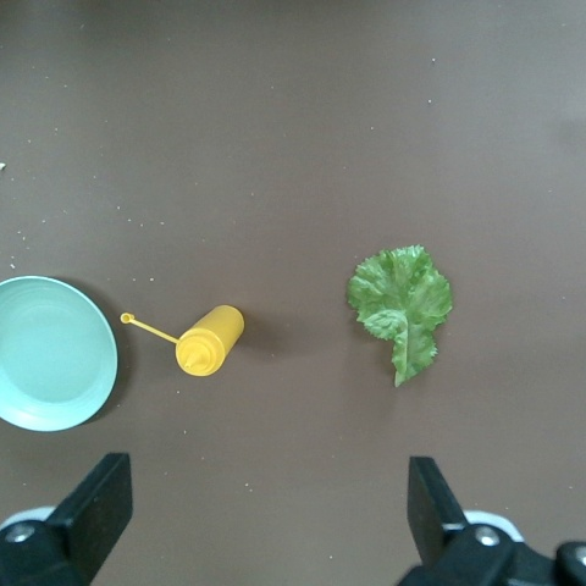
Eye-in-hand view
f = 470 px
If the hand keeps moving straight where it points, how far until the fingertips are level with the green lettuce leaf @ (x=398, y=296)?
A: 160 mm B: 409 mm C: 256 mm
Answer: B: 409 mm
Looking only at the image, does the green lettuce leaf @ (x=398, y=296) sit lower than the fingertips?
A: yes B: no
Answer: B: no
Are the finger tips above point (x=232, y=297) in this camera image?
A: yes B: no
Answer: B: no
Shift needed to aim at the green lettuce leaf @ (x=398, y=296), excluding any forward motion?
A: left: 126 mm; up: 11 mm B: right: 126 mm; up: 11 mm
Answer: B: right: 126 mm; up: 11 mm
